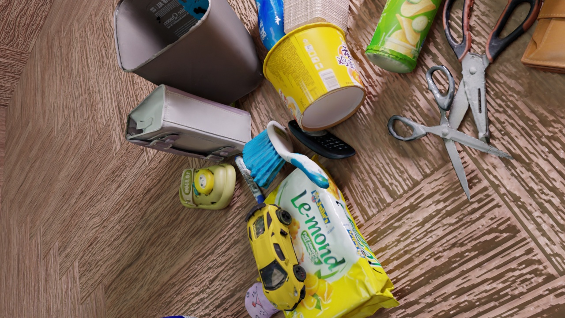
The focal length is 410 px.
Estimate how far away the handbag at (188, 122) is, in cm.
77.7
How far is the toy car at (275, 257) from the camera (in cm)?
57.2
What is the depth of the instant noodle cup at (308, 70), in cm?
60.9
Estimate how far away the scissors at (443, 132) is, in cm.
50.3
